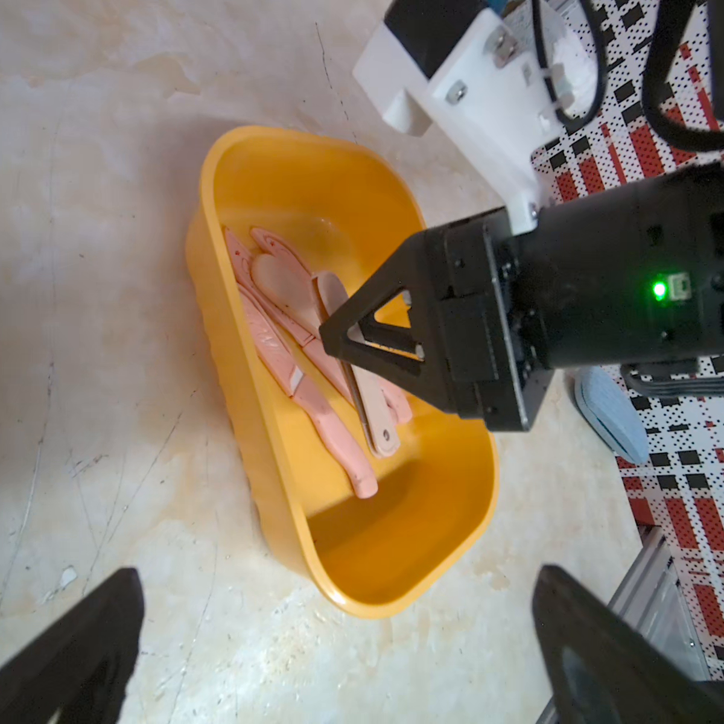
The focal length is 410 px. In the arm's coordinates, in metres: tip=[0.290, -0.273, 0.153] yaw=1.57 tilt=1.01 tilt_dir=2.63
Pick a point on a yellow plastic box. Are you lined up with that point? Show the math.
Yellow plastic box: pixel (312, 187)
Spot straight below the gripper: (162, 554)
Error right in the image ≈ 0.060 m
Error up in the image ≈ 0.216 m
Image right, in the arm's axes = (cos(yaw), sin(yaw)) = (cos(1.57), sin(1.57)) = (0.001, 1.000)
Image up, in the arm's axes = (-sin(yaw), cos(yaw)) = (-1.000, 0.001)
Move = error right × image right + error up × image up = 0.060 × (0.001, 1.000) + 0.216 × (-1.000, 0.001) = (-0.216, 0.060) m
New position = tip + move = (0.290, -0.273) + (-0.216, 0.060) = (0.074, -0.213) m
Distance to move = √((-0.216)² + 0.060²) = 0.224 m
Lined up (within 0.02 m)? 0.224 ≥ 0.02, so no
